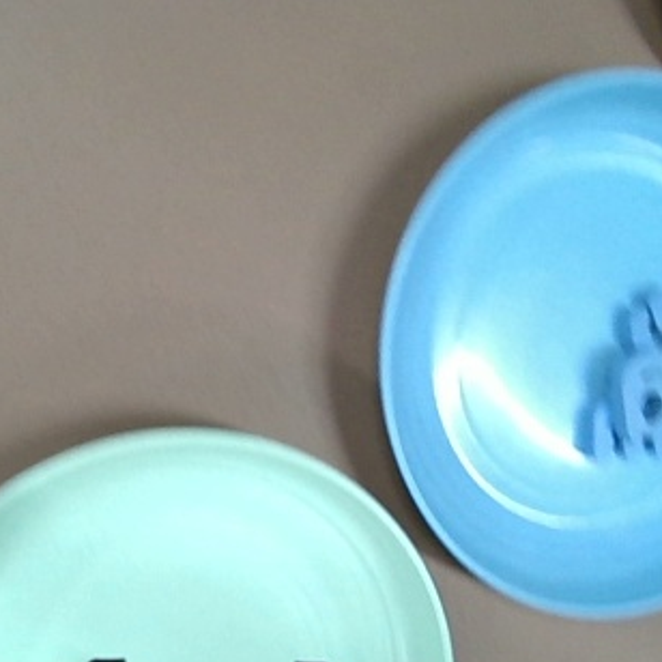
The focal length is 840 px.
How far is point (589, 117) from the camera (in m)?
0.290
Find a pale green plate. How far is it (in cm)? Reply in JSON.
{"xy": [213, 559], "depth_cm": 29.4}
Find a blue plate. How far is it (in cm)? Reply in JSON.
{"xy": [620, 312], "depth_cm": 31.7}
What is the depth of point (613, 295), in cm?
31.6
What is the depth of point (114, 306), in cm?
28.1
